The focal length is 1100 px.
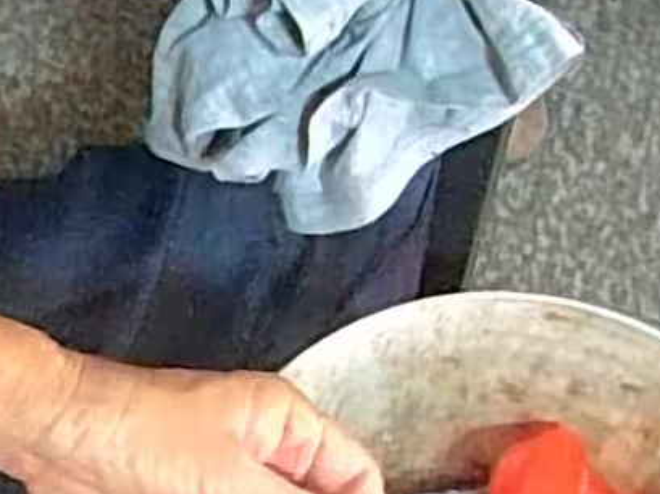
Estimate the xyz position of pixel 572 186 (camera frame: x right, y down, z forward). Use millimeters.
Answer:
(206, -52, 934)

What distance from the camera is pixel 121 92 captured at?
98.0 centimetres

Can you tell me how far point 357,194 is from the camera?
0.447 metres

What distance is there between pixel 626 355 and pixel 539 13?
0.200 meters

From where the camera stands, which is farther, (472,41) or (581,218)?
(581,218)

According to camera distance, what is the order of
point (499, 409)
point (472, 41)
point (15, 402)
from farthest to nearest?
point (499, 409), point (472, 41), point (15, 402)

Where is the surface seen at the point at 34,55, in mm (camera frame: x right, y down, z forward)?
(-274, -177, 1006)

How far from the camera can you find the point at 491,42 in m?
0.400

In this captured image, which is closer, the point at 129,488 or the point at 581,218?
the point at 129,488

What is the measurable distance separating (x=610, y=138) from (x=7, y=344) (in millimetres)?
701

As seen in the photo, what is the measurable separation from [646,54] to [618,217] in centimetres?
16.6

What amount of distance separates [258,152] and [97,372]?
4.90 inches

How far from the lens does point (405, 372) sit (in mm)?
577

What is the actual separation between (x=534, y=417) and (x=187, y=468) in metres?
0.307

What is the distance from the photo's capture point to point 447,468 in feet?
2.394

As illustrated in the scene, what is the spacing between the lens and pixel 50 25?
1.019 metres

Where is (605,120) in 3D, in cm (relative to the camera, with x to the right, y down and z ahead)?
(24.2, -11.1, 95.7)

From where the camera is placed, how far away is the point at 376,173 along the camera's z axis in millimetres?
445

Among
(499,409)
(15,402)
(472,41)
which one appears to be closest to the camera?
(15,402)

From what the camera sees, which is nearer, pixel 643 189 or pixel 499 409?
pixel 499 409

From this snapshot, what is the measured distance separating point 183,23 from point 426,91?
0.112 m

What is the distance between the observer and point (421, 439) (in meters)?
0.678

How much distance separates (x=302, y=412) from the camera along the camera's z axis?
390 mm
